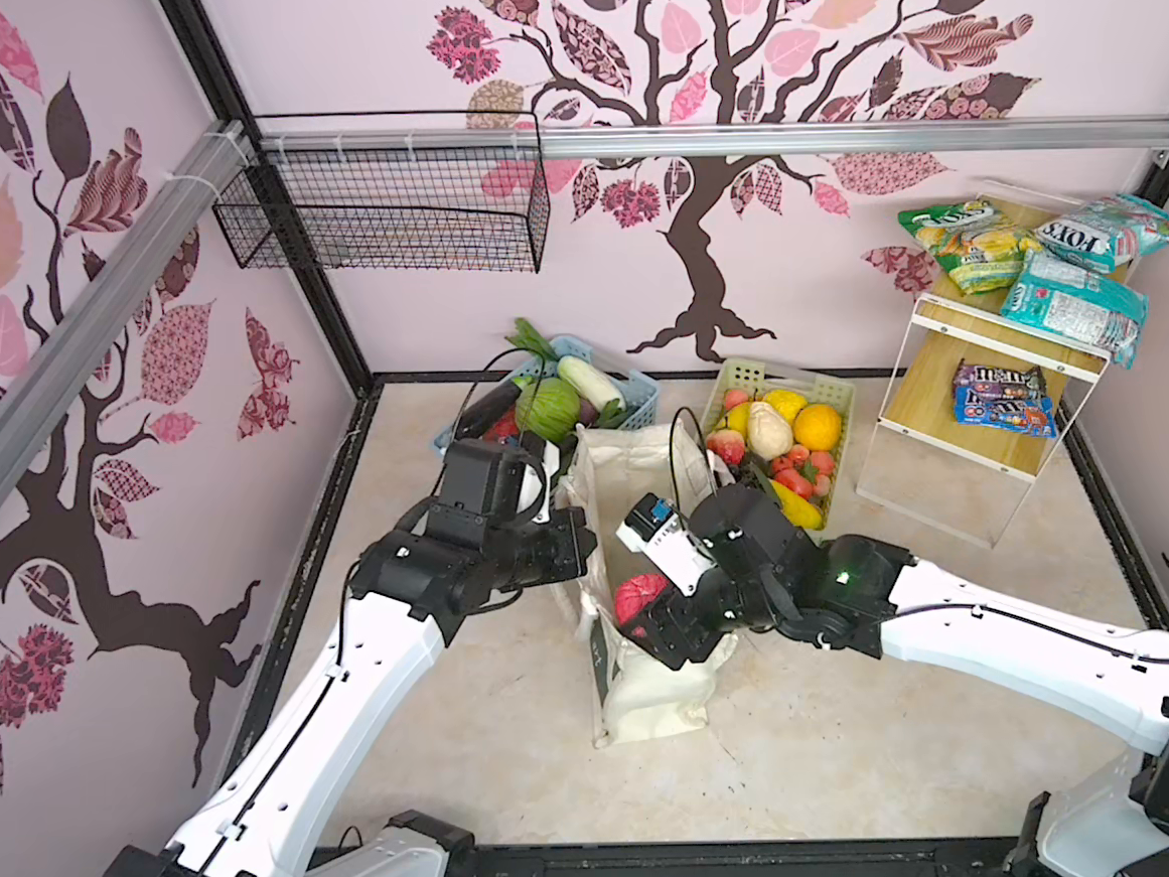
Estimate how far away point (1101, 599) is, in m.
0.972
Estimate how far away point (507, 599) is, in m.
0.665
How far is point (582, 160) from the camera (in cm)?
98.7
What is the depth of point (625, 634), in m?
0.696
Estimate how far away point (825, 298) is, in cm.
117.3
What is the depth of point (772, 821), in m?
0.807
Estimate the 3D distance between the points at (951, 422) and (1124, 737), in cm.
54.3
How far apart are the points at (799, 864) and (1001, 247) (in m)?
0.731
